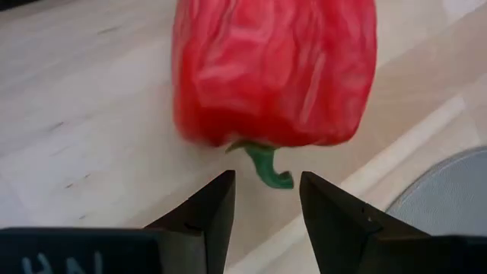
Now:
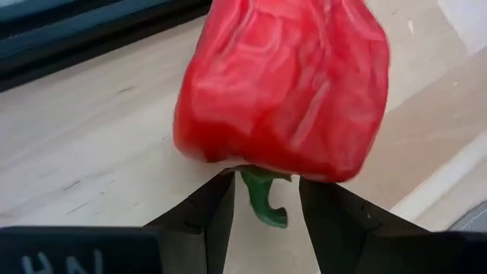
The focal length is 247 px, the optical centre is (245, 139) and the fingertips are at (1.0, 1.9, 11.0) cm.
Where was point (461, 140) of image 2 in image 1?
[434, 103]
